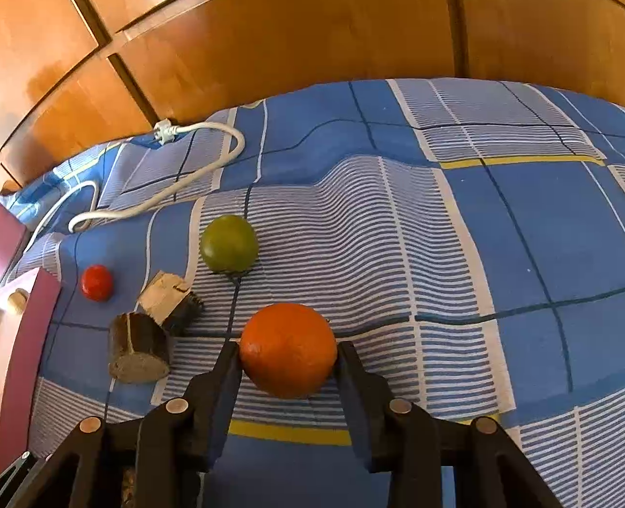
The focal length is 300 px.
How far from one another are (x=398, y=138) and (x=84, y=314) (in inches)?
10.78

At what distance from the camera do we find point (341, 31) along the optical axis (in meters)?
0.248

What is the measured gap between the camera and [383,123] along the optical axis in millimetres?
214

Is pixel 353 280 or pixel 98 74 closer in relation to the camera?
pixel 353 280

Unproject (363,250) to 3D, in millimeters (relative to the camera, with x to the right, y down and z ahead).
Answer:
(25, -2, 145)

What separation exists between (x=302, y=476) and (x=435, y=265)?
0.367 ft

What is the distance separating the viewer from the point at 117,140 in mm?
325

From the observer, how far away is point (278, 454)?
10.1 centimetres

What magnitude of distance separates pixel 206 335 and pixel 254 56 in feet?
0.951

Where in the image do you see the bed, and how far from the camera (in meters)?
[535,232], 0.133 meters

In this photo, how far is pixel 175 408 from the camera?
6.9 cm

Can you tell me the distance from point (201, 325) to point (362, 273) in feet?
0.296

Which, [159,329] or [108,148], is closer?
[159,329]

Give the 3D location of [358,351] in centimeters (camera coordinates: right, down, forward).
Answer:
(2.0, 4.1, 11.9)

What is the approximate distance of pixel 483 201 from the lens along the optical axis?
0.155 metres

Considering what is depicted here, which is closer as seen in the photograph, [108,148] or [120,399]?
[120,399]

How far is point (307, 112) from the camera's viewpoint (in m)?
0.250

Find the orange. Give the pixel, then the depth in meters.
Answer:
(288, 349), 0.101 meters

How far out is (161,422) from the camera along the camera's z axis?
6.3cm
